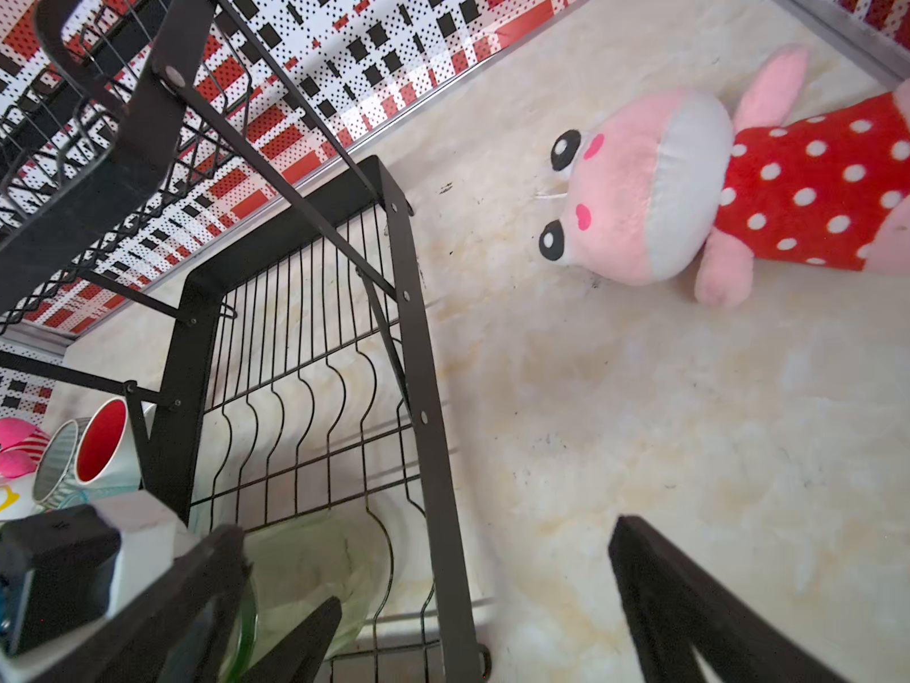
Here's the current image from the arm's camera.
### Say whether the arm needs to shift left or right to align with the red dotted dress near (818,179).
Right.

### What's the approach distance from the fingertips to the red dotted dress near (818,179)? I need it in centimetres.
14.7 centimetres.

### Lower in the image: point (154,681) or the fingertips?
Point (154,681).

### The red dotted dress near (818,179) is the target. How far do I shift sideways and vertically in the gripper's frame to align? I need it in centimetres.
19.9 centimetres to the right, then 6.8 centimetres up.

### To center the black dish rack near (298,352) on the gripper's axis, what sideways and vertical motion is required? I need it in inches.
5.3 inches to the left, then 4.0 inches down.

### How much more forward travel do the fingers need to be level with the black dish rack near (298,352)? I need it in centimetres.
28.3 centimetres.

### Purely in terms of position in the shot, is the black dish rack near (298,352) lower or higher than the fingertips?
Higher.

